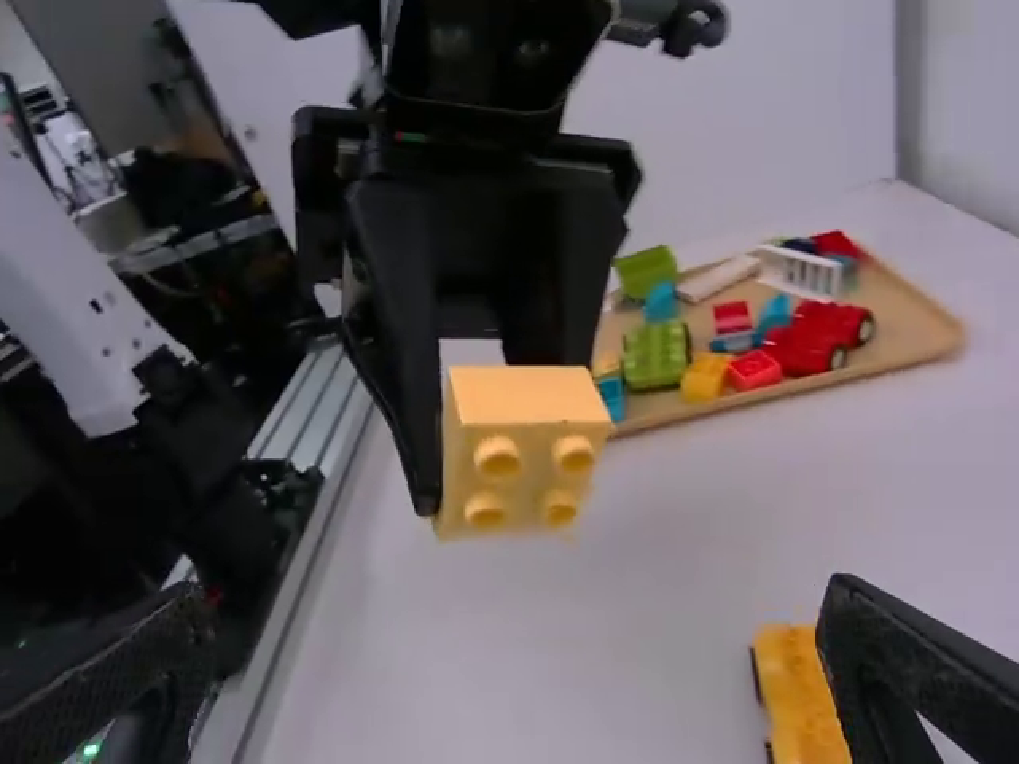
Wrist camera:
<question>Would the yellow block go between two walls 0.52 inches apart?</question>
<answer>Nope.</answer>
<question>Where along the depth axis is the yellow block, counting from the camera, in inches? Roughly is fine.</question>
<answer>About 5 inches.</answer>
